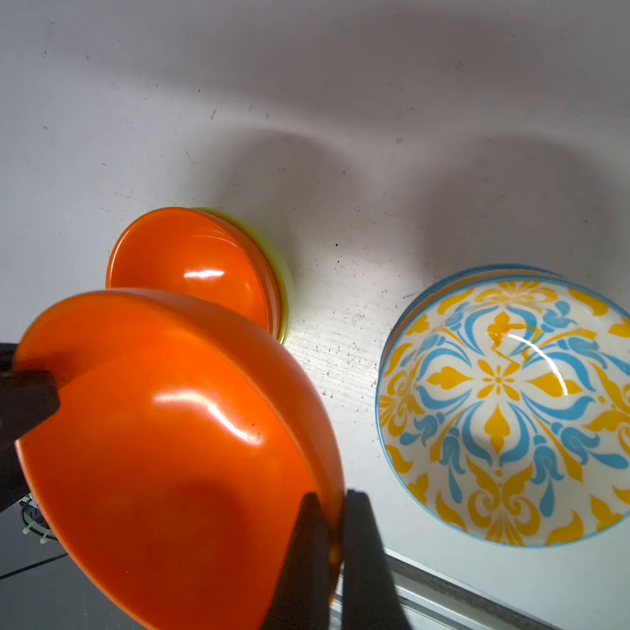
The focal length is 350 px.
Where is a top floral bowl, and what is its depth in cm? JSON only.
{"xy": [526, 392], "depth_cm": 19.5}
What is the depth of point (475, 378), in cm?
20.2
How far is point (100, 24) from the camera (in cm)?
26.5
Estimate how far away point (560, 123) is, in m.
0.204
